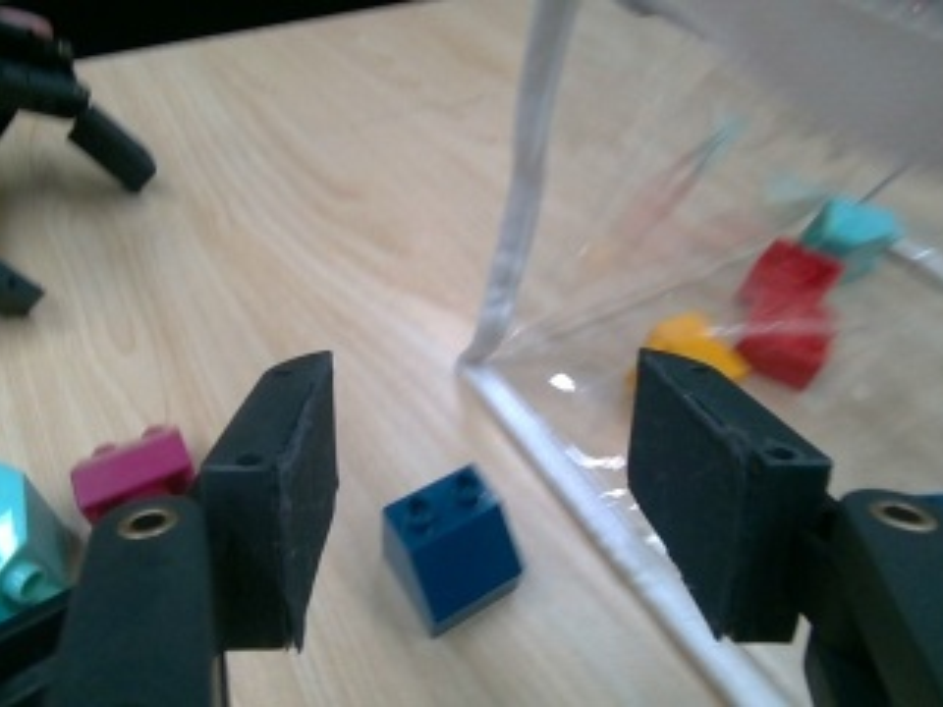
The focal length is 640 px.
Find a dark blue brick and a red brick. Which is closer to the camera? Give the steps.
Dark blue brick: pixel (452, 540), depth ≈ 17.9 cm
Red brick: pixel (791, 296), depth ≈ 27.2 cm
Compare the depths: 17.9 < 27.2
Closer: dark blue brick
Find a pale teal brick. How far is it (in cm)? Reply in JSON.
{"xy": [853, 228], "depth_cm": 28.6}
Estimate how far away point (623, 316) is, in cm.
28.4
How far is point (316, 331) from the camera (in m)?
0.268
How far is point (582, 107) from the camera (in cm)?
41.8
